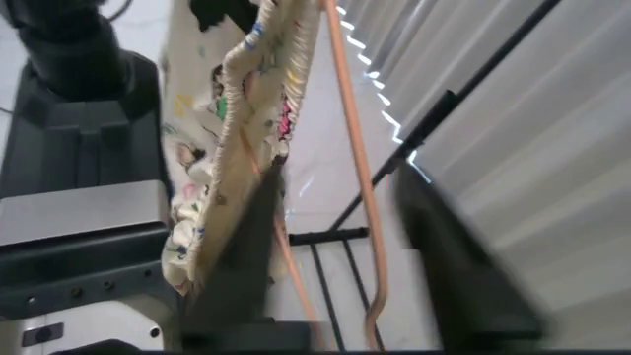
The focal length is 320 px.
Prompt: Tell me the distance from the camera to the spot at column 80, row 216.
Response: approximately 0.297 metres

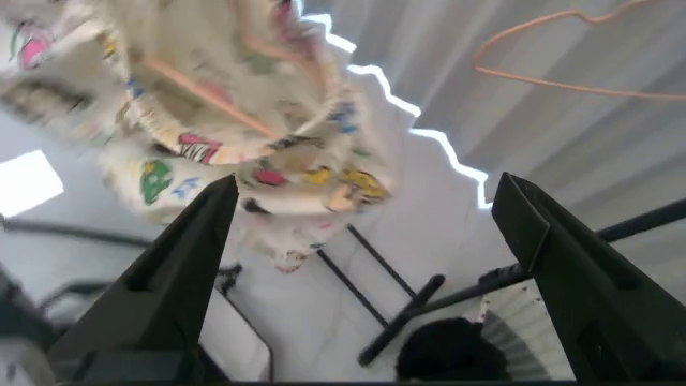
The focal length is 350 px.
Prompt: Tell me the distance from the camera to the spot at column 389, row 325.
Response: approximately 1.061 metres

